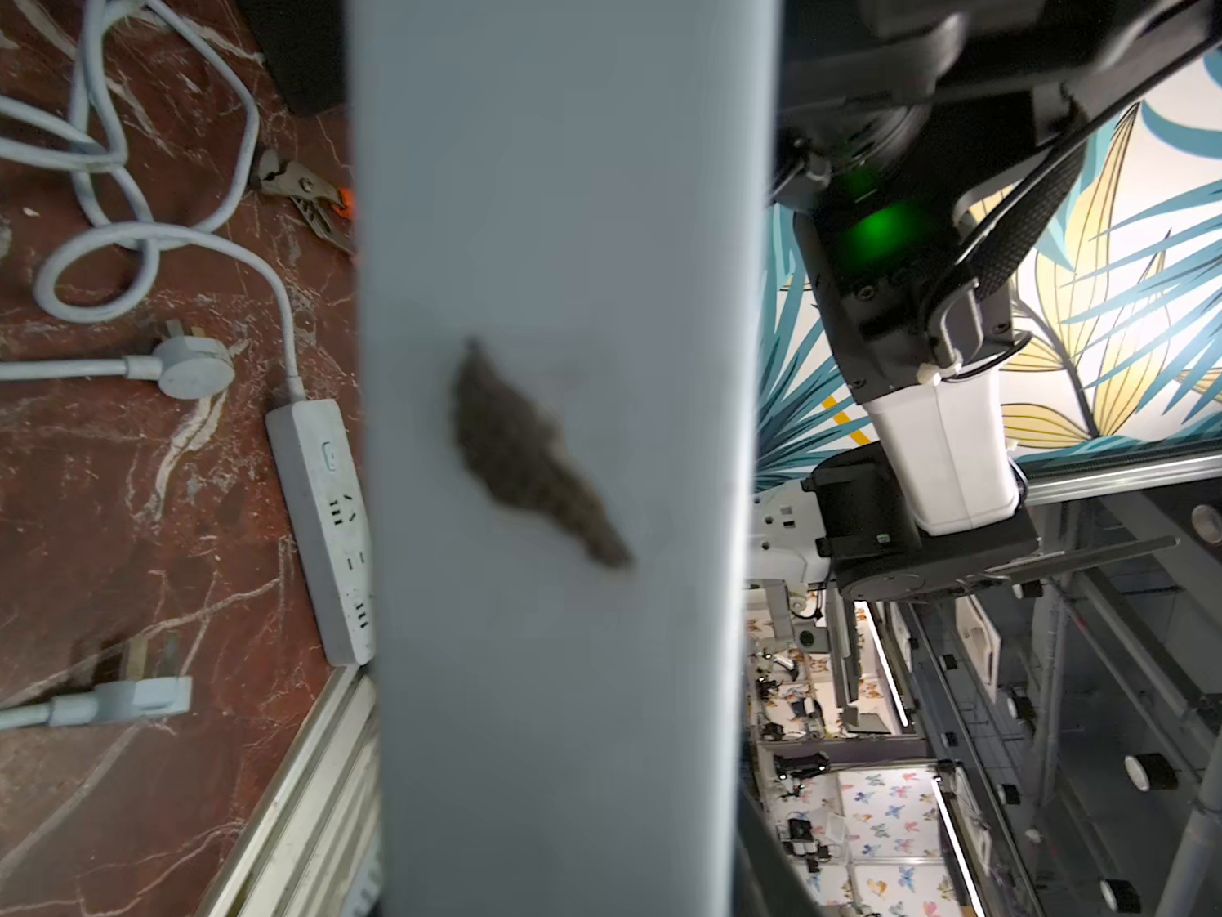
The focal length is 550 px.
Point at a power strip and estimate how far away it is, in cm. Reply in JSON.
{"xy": [309, 443], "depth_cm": 37.0}
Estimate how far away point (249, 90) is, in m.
0.413
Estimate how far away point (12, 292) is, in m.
0.252
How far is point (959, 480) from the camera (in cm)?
29.3
